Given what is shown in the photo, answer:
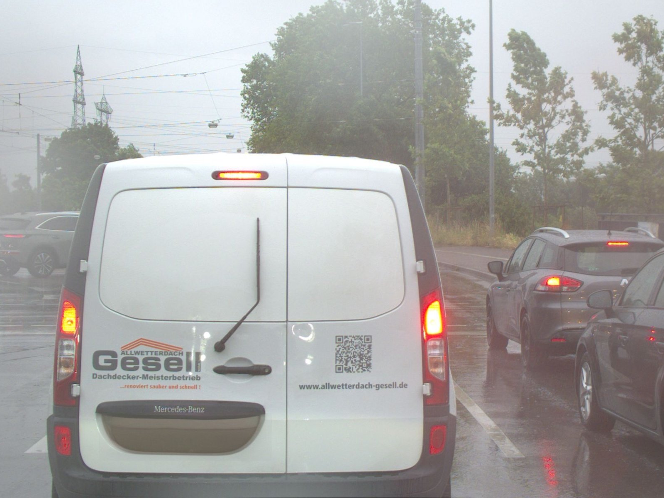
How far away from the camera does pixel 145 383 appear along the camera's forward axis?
5789 mm

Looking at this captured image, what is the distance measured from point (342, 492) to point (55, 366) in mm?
1286

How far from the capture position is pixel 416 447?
5.85 m

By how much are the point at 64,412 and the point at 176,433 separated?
18.3 inches

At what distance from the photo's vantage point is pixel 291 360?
228 inches

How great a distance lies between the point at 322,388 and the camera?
5.78m

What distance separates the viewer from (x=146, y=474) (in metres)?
5.73

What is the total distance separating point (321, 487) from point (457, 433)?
1.95ft

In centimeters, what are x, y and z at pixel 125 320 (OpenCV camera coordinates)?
(-84, 29, 578)

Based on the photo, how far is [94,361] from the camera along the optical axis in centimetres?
580

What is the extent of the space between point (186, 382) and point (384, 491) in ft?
2.99

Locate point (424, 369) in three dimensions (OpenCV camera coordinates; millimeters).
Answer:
(378, 492, 5839)

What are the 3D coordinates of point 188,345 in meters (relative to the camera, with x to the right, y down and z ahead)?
(-0.58, 0.39, 5.77)

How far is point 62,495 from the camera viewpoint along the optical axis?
5728 mm

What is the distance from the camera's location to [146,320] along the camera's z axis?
5.78m

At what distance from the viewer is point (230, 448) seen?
5.71 m

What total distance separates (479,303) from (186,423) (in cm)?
128

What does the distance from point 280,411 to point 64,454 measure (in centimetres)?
89
